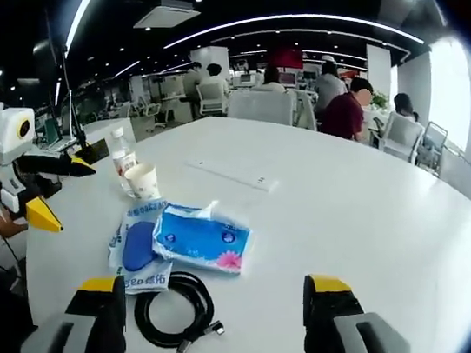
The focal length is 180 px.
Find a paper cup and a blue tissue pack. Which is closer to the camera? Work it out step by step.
Paper cup: pixel (139, 176), depth ≈ 40.2 cm
Blue tissue pack: pixel (197, 236), depth ≈ 26.8 cm
Comparison: 26.8 < 40.2
Closer: blue tissue pack
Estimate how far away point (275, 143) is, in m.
0.667
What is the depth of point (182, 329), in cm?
18.9
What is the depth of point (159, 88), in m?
4.971
